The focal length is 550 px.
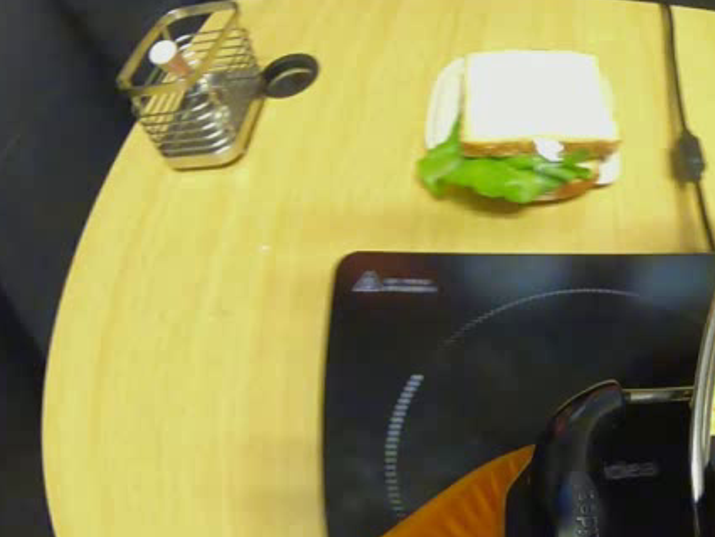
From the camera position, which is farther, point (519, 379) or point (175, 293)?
point (175, 293)

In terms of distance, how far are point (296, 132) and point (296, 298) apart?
0.16 meters

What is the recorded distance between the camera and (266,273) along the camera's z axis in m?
0.36

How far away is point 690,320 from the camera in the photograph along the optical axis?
9.41 inches

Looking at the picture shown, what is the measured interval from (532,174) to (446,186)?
6.5cm

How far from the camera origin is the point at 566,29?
430 millimetres

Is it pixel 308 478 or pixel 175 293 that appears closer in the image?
pixel 308 478

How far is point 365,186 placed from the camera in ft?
1.25

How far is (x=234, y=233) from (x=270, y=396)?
13.3 cm

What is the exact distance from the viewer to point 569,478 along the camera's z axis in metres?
0.11

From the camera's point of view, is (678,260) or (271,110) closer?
(678,260)

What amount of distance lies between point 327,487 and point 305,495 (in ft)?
0.15

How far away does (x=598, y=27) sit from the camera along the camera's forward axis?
1.387 ft

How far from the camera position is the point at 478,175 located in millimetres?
329

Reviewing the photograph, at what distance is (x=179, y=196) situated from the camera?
0.42 m

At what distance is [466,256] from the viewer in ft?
0.95

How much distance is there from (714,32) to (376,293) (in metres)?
0.43

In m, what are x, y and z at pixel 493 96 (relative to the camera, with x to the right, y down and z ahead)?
(0.088, -0.134, 0.346)

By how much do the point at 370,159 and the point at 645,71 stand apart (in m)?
0.25

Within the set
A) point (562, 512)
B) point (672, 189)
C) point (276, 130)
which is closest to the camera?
point (562, 512)

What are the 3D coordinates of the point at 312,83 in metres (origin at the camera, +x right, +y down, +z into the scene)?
(-0.051, -0.176, 0.454)

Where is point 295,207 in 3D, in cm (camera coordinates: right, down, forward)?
(-4.6, -4.6, 38.7)

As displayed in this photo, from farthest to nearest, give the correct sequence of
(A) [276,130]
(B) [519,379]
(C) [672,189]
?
(A) [276,130] > (C) [672,189] > (B) [519,379]
